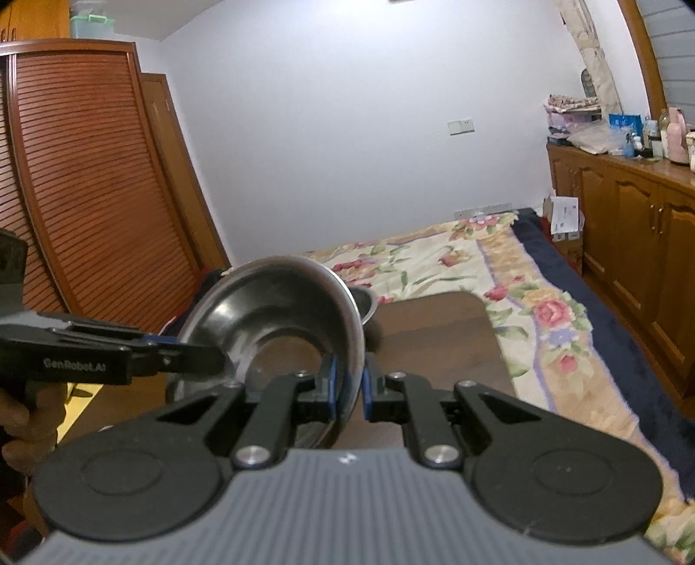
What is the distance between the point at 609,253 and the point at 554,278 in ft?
2.795

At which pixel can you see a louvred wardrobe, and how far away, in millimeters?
(87, 196), 881 millimeters

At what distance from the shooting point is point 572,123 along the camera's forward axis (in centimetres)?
142.3

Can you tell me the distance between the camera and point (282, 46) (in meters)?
1.757

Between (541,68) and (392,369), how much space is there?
7.606 feet

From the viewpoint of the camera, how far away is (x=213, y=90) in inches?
77.42

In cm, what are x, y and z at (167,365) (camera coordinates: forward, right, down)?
(16.2, -10.5, 4.6)

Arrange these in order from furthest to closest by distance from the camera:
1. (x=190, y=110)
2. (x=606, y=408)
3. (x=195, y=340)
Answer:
(x=190, y=110) → (x=606, y=408) → (x=195, y=340)

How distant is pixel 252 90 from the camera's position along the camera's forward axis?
1.939 meters

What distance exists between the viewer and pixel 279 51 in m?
1.778

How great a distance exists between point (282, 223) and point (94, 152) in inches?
61.84

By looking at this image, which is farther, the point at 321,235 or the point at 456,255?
the point at 321,235

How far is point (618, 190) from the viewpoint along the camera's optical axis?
1043mm

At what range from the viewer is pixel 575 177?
147.2 centimetres

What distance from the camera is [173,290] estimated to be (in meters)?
1.323

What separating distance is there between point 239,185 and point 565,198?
7.516ft

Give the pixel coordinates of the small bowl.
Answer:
(365, 300)

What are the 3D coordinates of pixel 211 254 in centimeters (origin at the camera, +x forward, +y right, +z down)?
(237.7, -107.7, -25.3)

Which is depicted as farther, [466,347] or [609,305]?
[609,305]
